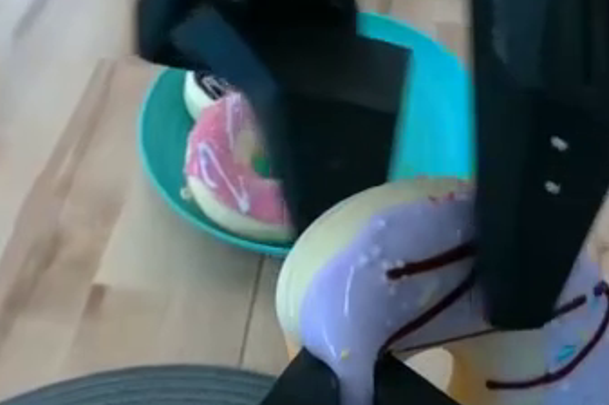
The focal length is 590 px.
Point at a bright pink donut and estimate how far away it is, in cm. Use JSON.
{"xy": [241, 169], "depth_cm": 29.2}
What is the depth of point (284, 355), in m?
0.279
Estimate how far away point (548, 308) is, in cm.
9.4
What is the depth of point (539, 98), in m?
0.078
